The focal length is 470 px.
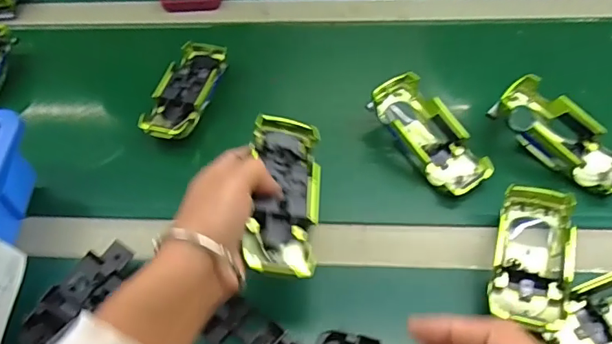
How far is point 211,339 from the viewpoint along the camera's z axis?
361 mm

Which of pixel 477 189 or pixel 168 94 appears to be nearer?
pixel 477 189

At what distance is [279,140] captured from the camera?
394 mm

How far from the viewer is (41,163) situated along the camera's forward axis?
474mm

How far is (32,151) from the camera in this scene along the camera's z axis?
466 mm

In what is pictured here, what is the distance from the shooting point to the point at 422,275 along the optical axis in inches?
15.88

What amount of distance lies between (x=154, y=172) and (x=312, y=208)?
0.238 m

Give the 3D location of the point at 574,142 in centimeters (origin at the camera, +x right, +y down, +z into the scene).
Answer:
(26.2, -2.8, 47.9)

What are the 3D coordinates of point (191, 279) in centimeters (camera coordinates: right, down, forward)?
(-6.8, 6.4, 27.5)

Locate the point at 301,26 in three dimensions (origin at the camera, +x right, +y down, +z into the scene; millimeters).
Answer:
(-7, -187, 621)

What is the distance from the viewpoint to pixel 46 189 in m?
0.484

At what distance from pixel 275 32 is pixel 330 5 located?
0.086 meters

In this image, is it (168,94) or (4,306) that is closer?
(4,306)

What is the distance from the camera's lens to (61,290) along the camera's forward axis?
14.45 inches

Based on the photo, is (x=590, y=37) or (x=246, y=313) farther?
(x=590, y=37)

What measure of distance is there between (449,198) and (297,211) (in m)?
0.171

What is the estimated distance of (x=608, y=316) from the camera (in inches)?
14.75

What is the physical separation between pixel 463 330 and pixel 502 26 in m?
0.470

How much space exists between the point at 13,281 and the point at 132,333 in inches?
7.17

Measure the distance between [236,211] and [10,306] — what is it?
0.212m

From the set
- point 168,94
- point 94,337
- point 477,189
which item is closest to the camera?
point 94,337

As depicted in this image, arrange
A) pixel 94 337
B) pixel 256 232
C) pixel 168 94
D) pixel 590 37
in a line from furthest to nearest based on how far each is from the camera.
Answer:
pixel 590 37, pixel 168 94, pixel 256 232, pixel 94 337

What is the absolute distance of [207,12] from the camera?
65.5cm
